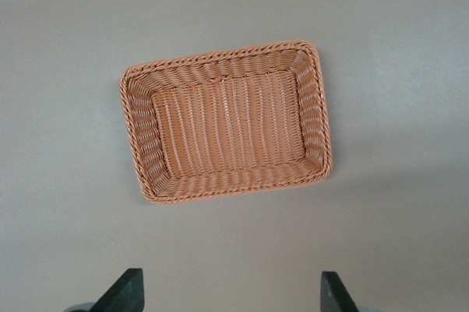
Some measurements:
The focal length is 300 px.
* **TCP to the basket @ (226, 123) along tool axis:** 424 mm
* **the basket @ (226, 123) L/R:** left
